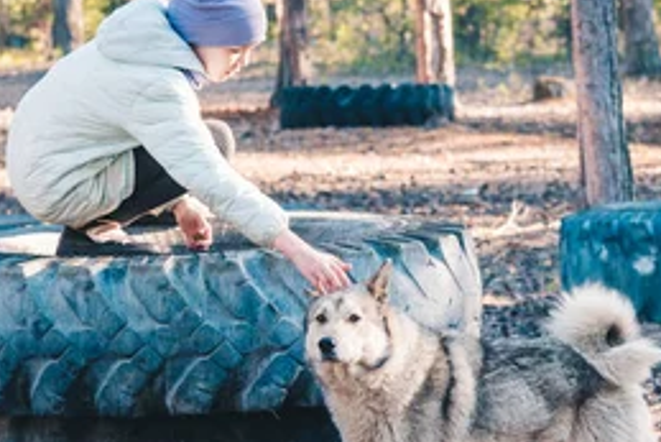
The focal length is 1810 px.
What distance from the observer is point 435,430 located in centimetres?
617

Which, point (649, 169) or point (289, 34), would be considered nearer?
point (649, 169)

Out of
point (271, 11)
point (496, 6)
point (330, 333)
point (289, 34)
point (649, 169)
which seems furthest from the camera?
point (271, 11)

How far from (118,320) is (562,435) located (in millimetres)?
1634

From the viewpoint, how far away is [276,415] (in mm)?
6278

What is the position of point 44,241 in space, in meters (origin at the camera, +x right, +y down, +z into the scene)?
(-1.19, 0.09, 7.54)

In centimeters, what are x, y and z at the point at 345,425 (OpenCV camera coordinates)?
(5, 70, 615)

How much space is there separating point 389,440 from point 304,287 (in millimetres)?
597

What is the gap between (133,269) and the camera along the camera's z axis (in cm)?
616

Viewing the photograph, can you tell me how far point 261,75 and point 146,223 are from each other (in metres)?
34.0

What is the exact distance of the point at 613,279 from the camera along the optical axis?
41.5 ft

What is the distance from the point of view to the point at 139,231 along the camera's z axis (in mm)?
7888

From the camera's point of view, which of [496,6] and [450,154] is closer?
[450,154]

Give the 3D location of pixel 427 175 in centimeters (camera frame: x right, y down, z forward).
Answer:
(113, -53, 2107)

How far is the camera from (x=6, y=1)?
4974 centimetres

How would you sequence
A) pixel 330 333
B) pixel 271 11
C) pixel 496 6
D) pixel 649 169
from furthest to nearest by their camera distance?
pixel 271 11
pixel 496 6
pixel 649 169
pixel 330 333

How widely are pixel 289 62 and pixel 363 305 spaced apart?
23415 millimetres

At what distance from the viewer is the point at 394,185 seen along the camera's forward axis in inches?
795

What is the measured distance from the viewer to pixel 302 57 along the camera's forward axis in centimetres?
2920

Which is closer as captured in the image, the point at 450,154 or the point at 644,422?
the point at 644,422

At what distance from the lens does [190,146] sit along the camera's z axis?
6.38 meters

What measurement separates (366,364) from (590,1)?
36.4ft

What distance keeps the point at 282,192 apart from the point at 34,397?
13533 mm
